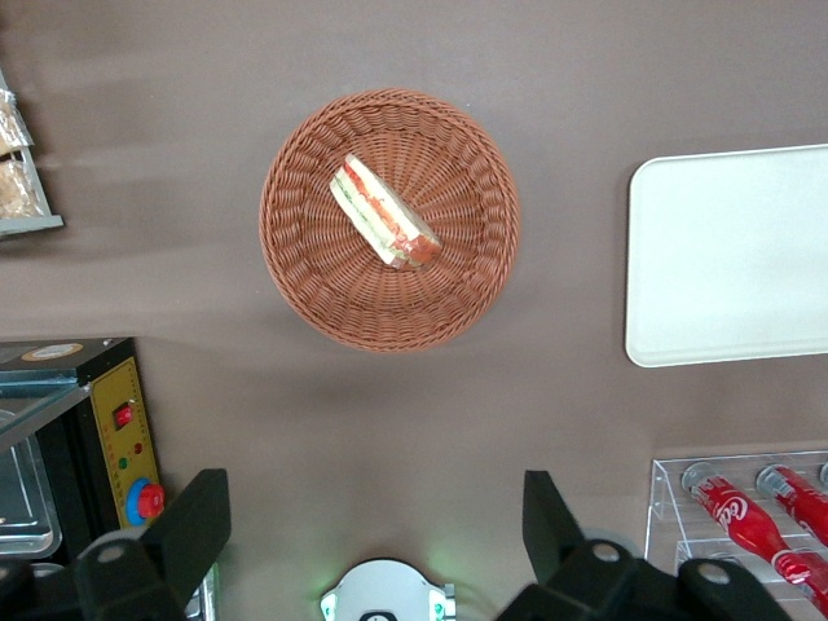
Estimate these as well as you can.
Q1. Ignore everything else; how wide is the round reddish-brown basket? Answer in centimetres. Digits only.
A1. 29.1

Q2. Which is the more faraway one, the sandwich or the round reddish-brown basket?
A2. round reddish-brown basket

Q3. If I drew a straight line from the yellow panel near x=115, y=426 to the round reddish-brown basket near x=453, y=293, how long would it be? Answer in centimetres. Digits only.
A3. 43.9

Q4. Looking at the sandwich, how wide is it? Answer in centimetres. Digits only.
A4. 5.3

